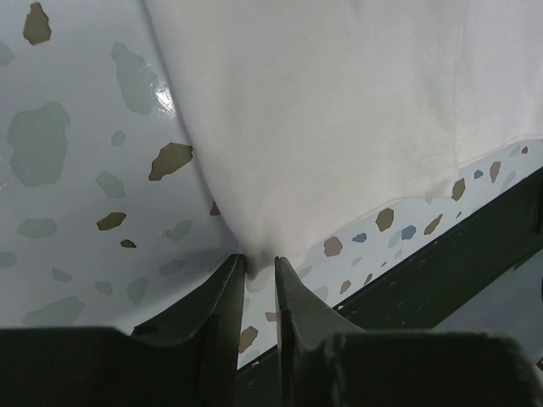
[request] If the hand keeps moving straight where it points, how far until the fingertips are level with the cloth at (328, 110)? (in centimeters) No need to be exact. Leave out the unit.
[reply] 5
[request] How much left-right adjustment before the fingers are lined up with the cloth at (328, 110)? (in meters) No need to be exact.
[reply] 0.03 right
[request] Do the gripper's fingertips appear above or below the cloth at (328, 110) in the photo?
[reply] below
